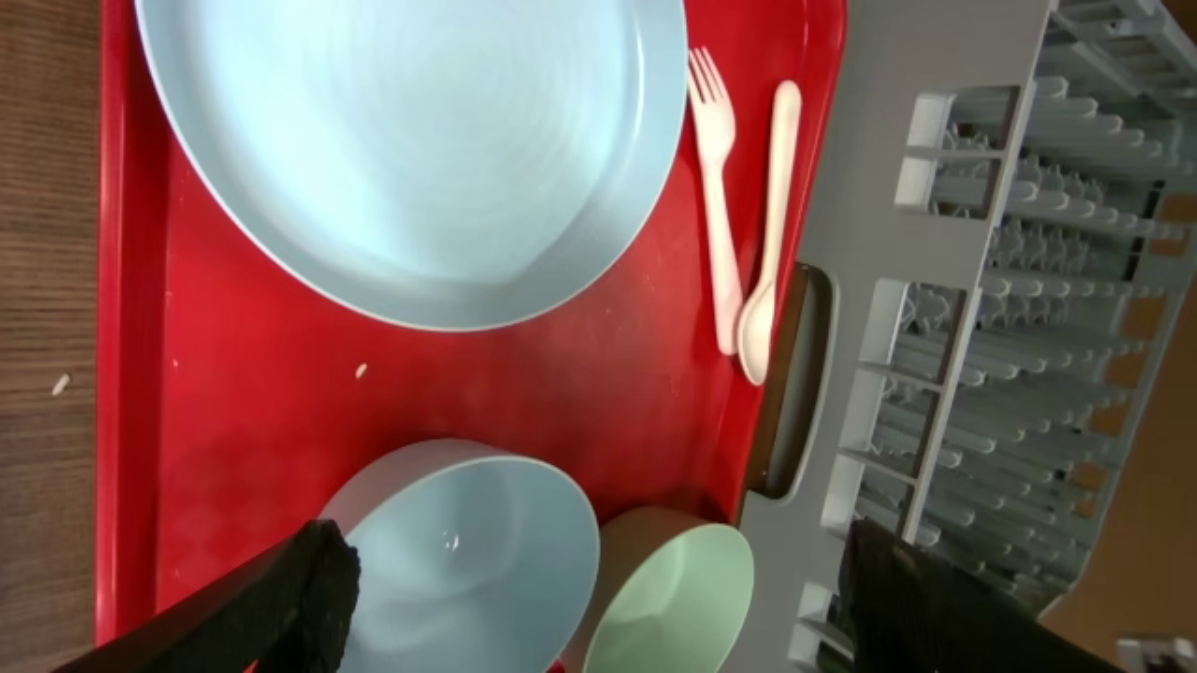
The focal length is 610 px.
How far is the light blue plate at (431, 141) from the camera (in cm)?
21.8
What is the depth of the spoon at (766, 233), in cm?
31.9
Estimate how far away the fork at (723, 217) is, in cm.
29.9
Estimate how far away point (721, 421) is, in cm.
35.4
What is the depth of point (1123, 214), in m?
0.576
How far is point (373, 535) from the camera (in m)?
0.239
